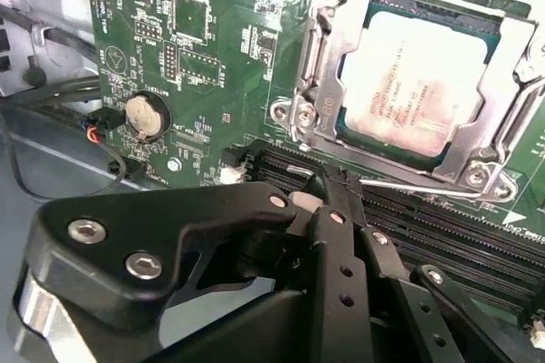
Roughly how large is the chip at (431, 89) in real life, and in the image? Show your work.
Physical size ~ 4.9 cm
Opposite edges: (344, 63), (479, 104)
Size in the image = sqrt((479 - 344)**2 + (104 - 63)**2) = 141 px
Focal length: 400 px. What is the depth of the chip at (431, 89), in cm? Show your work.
Depth = focal length * physical size / size in the image = 400 * 4.9 / 141 = 13.9 cm
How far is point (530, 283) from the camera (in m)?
0.17
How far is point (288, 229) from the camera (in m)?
0.11
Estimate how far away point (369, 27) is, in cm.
13.1
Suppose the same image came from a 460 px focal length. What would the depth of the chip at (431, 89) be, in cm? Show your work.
Depth = focal length * physical size / size in the image = 460 * 4.9 / 141 = 16.0 cm
